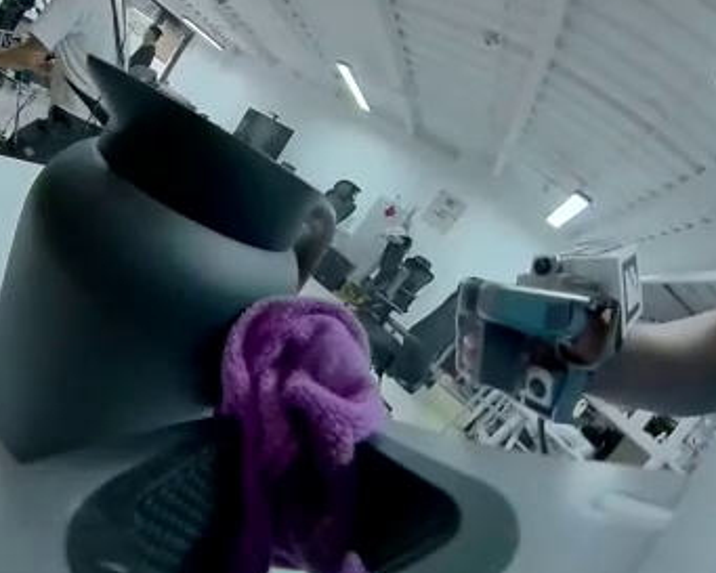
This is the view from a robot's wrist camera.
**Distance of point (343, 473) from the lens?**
Somewhere near 9.3 centimeters.

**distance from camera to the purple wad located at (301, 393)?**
Roughly 9.6 centimeters from the viewpoint.

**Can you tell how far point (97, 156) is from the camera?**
Approximately 8.2 centimeters.

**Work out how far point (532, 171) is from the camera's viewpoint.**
It's 414.9 centimeters away.

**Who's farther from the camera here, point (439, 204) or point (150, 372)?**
Point (439, 204) is more distant.

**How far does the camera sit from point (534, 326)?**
The camera is 23.8 centimeters from point (534, 326).

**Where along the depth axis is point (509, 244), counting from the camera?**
About 480.2 centimeters.

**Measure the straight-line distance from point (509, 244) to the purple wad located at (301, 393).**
roughly 528.8 centimeters

